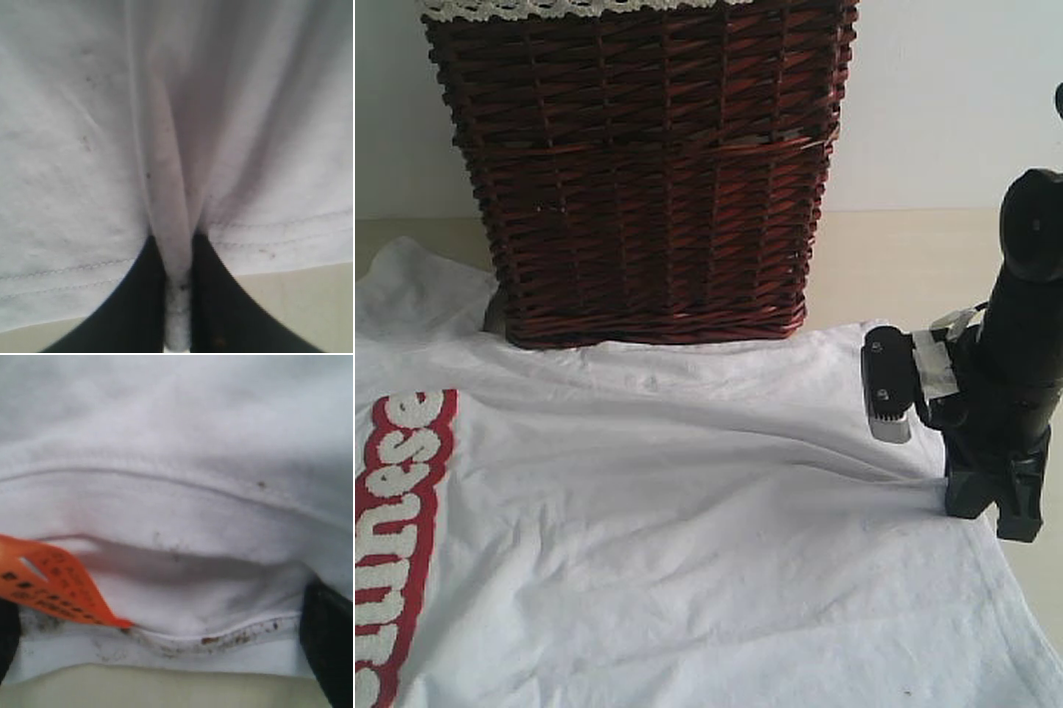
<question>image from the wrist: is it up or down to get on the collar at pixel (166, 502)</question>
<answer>up</answer>
